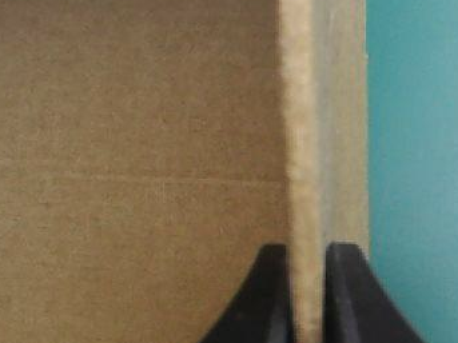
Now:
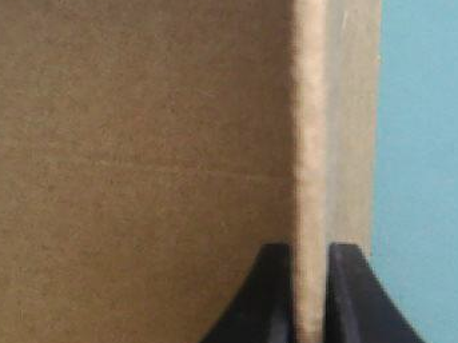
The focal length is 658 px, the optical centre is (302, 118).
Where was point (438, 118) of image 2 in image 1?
[398, 173]
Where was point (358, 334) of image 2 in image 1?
on the gripper
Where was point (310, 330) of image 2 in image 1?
moved
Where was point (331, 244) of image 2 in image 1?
moved
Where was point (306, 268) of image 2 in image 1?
moved
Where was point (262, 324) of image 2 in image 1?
on the gripper
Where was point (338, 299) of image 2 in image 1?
on the gripper
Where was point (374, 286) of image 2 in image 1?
on the gripper
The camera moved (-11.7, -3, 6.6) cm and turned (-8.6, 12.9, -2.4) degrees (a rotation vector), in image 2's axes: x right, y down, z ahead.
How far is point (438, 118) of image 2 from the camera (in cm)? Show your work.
Match in image 1: (398, 173)
Lens distortion: small
Without the rotation = (398, 173) rotated by (8.6, -12.9, 2.4) degrees = (249, 74)
Parallax in x = 249 - 438 = -189 px
Pixels from centre = 249 - 302 = -53 px
Depth = (focal length * move right - pixels from centre * move ahead) / parallax = (658 * (-11.7) - (-53) * 6.6) / (-189) = (-7698.6 - (-349.8)) / (-189) = -7348.8 / (-189) = 38.9 cm
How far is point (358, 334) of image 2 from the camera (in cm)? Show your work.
Match in image 1: it moves with the camera, so can't triangulate
Depth ≈ 8.7 cm
